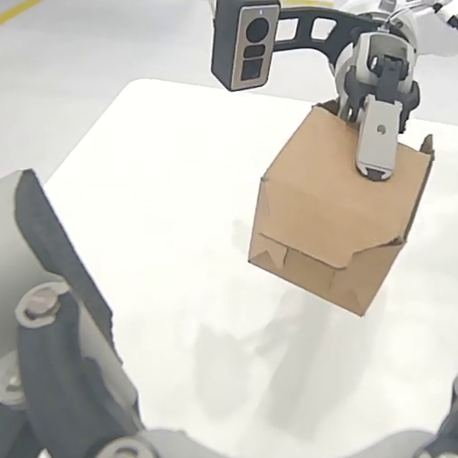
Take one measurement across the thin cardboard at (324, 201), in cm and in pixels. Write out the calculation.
Real size ~ 7.9 cm
Edges: (262, 180), (408, 230)
Apparent size = sqrt((408 - 262)**2 + (230 - 180)**2) = 154 px
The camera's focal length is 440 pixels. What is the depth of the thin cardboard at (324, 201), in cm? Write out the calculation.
Depth = focal length * real size / apparent size = 440 * 7.9 / 154 = 22.6 cm
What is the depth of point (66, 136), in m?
1.597
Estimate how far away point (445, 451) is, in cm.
6.0
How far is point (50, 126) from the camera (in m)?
1.642
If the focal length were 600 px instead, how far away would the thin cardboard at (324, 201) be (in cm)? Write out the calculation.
Depth = focal length * real size / apparent size = 600 * 7.9 / 154 = 30.8 cm
